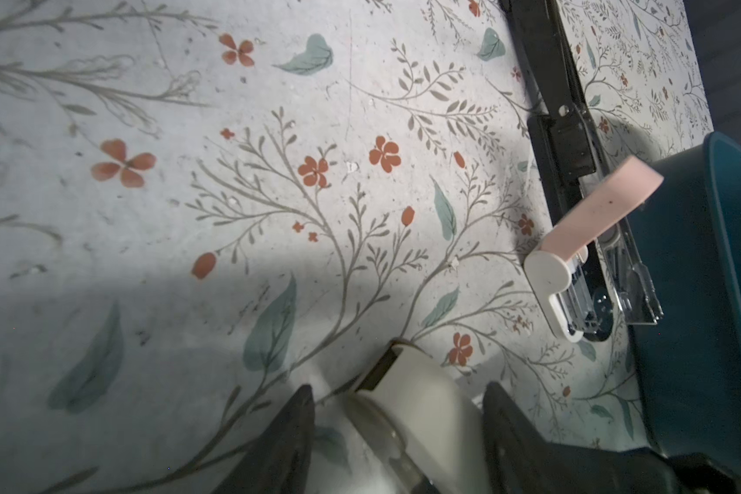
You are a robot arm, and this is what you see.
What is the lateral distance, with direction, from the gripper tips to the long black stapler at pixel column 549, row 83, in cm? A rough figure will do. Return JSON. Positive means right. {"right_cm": 10}
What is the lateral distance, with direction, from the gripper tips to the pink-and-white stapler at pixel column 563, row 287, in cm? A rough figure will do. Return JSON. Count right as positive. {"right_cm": 9}
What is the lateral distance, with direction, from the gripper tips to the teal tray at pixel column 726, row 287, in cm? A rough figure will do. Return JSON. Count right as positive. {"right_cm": 22}
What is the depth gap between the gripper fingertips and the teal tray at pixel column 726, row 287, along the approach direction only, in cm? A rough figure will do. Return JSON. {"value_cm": 9}
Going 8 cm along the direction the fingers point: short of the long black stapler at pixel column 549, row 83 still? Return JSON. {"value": true}
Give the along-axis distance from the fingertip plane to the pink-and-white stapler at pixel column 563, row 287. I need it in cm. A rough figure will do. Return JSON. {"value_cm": 7}
